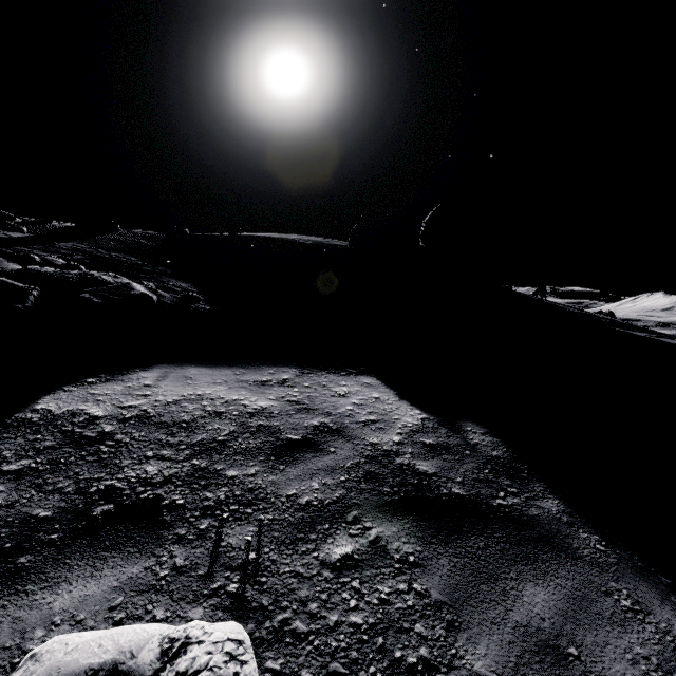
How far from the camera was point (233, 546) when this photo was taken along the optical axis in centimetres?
212

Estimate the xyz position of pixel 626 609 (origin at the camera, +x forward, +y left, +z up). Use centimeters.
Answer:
(202, -172, -162)

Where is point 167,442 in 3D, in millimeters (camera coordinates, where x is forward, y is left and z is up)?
(2947, 1487, -907)

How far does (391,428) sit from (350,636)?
6.33 ft

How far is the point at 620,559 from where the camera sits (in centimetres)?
234

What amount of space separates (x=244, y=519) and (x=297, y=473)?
56cm

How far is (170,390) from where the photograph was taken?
3.83 metres

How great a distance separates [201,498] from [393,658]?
1.54 m

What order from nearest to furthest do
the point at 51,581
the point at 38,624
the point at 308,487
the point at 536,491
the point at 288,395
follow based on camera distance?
the point at 38,624 < the point at 51,581 < the point at 308,487 < the point at 536,491 < the point at 288,395

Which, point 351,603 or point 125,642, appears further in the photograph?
point 351,603

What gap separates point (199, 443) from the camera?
2979 millimetres

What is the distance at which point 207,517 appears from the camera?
90.4 inches

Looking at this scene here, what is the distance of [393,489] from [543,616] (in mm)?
1133

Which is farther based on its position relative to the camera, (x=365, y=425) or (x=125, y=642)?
(x=365, y=425)

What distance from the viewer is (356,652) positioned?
168 cm

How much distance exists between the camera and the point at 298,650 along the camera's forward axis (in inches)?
65.4

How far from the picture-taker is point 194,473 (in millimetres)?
2643

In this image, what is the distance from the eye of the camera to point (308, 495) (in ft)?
8.40

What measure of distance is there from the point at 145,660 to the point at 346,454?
6.56 feet

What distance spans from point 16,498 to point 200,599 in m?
1.53

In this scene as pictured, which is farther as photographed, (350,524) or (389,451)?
(389,451)

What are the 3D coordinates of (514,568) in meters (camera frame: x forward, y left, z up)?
(2.19, -1.15, -1.49)

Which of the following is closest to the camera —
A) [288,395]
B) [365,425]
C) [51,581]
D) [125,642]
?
[125,642]
